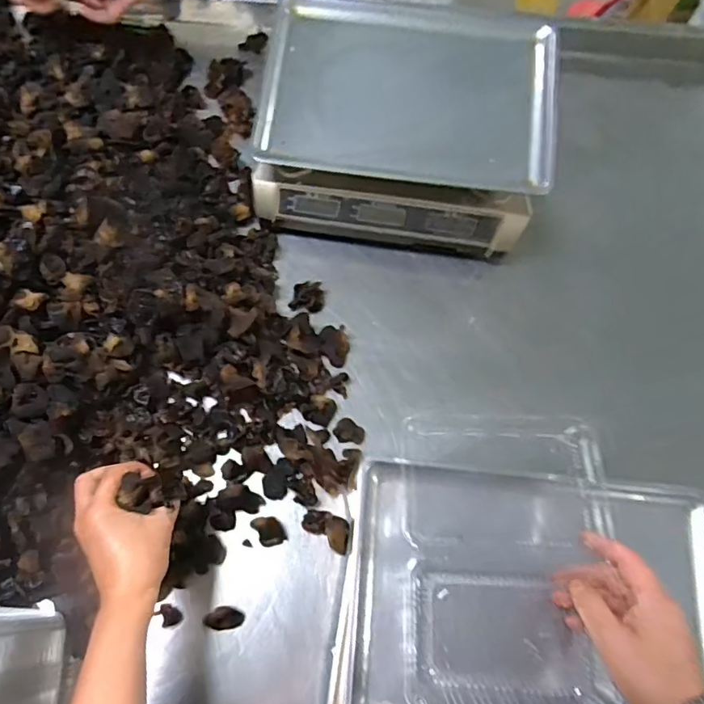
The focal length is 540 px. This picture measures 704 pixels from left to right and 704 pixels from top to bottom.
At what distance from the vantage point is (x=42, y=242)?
1.963 feet

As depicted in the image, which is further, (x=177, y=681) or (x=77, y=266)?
(x=77, y=266)

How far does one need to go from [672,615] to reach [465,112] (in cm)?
57.9

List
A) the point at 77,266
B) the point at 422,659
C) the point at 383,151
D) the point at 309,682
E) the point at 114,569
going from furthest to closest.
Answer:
the point at 383,151, the point at 77,266, the point at 309,682, the point at 422,659, the point at 114,569

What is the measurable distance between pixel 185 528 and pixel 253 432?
13.5cm

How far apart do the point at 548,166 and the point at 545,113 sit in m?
0.072

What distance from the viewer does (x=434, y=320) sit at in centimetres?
73.5

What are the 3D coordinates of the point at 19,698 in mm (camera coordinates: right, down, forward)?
(-286, 299, 385)

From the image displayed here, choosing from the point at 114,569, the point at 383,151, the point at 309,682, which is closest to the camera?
the point at 114,569

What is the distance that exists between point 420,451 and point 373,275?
0.250 meters

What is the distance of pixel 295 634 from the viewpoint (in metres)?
0.545

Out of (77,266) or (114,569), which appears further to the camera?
(77,266)

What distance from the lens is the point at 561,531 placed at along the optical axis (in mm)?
553

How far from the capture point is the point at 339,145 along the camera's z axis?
702 mm

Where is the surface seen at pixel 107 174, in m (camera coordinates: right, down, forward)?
(-0.321, -0.227, 0.702)

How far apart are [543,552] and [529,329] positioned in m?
0.305

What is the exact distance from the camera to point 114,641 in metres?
0.371

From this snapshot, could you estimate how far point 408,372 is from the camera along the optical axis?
693mm

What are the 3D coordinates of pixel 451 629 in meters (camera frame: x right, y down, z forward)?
(0.090, 0.254, 0.472)

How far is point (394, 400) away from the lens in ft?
2.219

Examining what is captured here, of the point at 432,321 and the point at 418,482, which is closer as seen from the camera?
the point at 418,482

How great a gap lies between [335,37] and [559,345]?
47.4cm

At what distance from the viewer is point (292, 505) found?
601 millimetres
